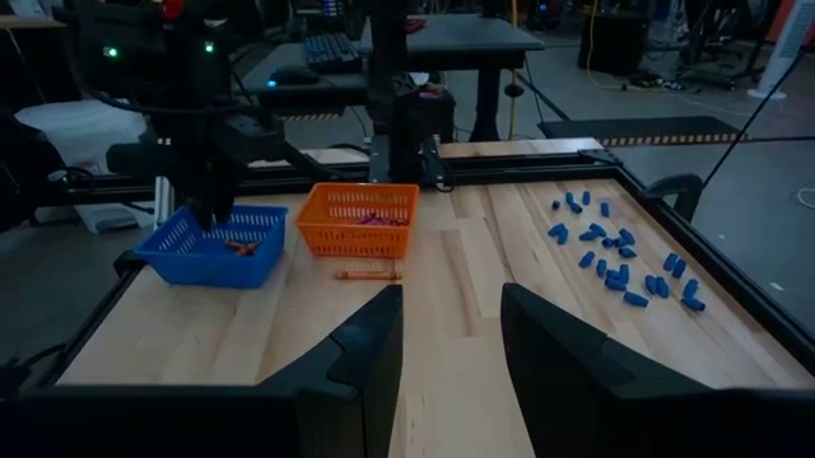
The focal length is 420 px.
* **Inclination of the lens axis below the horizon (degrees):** 34
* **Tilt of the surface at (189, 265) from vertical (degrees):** 7
